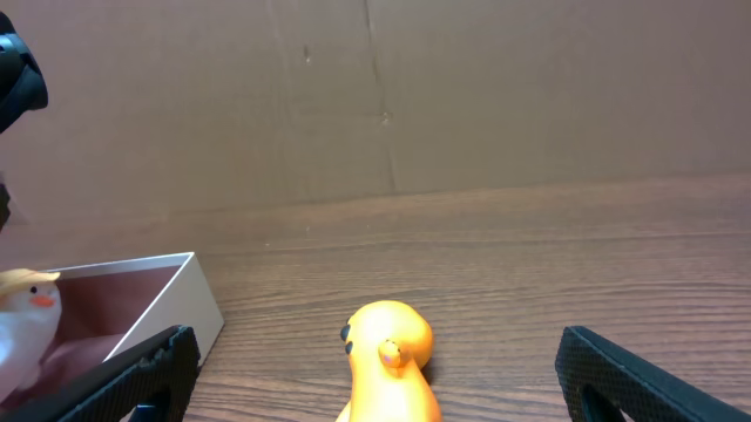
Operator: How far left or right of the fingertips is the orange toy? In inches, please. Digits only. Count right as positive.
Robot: 0.4
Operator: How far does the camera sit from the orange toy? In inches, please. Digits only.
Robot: 10.9
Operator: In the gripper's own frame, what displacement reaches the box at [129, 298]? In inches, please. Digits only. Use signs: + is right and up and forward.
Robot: -10.3, -7.3, 10.1
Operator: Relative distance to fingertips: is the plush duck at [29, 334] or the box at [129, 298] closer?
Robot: plush duck
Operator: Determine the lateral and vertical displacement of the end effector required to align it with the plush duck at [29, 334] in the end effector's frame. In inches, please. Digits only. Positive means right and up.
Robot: -10.7, -5.6
